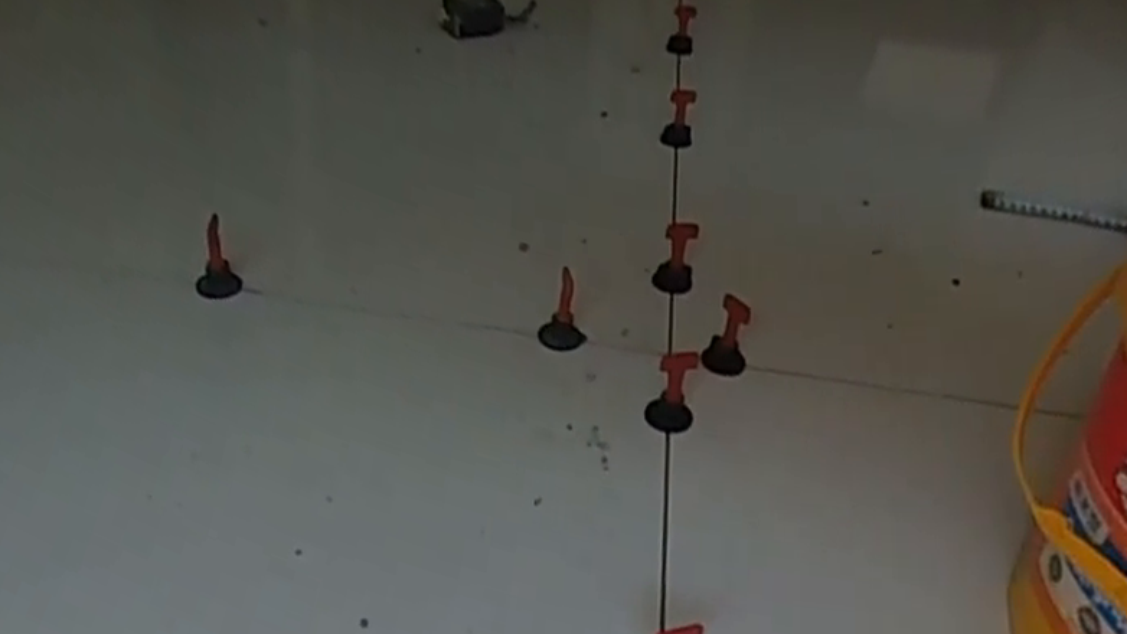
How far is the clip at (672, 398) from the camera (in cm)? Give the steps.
Opposite edges: (676, 352), (668, 434)
Physical size ≈ 5.4 cm
Apparent size = √((676 - 668)² + (434 - 352)²) = 82 px
Focal length ≈ 1030 px
Distance from the camera = focal length × physical size / apparent size = 1030 × 5.4 / 82 = 67.8 cm
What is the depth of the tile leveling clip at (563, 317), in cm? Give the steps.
Opposite edges: (561, 269), (579, 347)
Physical size ≈ 5.6 cm
Apparent size = √((579 - 561)² + (347 - 269)²) = 80 px
Distance from the camera = focal length × physical size / apparent size = 1030 × 5.6 / 80 = 72.1 cm
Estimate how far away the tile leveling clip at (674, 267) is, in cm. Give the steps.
Opposite edges: (679, 222), (671, 295)
Physical size ≈ 5.8 cm
Apparent size = √((679 - 671)² + (295 - 222)²) = 73 px
Distance from the camera = focal length × physical size / apparent size = 1030 × 5.8 / 73 = 81.8 cm
